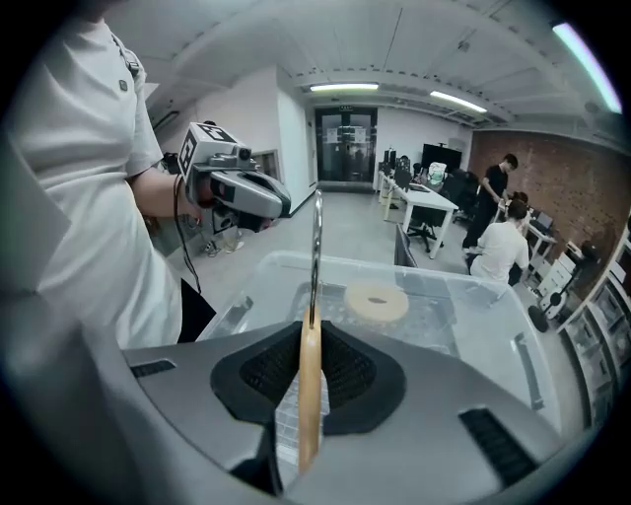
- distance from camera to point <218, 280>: 5.4ft
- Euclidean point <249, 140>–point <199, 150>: 10.0ft
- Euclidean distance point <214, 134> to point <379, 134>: 17.1ft
